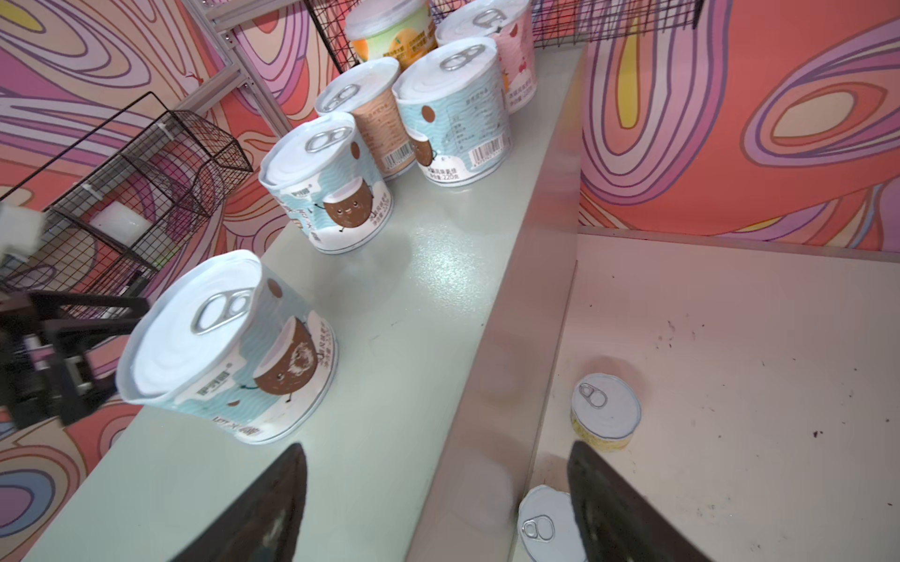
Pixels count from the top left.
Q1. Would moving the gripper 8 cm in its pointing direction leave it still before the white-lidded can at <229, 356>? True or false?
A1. false

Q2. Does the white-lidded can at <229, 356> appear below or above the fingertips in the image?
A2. above

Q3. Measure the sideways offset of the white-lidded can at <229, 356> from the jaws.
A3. 8 cm left

